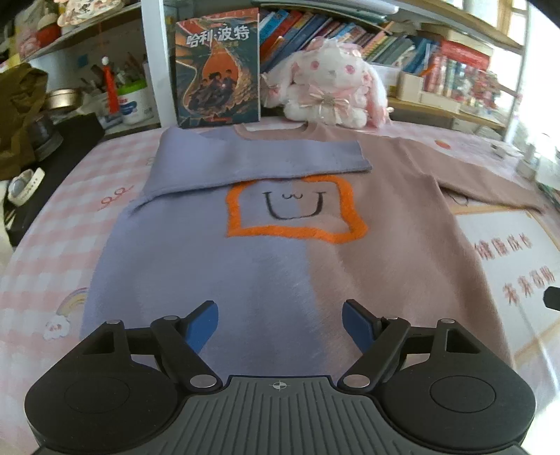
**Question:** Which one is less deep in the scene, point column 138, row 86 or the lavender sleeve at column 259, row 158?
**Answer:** the lavender sleeve at column 259, row 158

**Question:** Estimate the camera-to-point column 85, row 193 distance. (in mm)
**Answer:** 322mm

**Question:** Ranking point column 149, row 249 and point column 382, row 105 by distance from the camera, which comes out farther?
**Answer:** point column 382, row 105

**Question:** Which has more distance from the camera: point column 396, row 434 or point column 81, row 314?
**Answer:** point column 81, row 314

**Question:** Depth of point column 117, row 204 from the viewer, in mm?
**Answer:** 297mm

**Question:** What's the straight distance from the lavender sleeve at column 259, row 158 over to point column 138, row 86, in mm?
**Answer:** 404mm

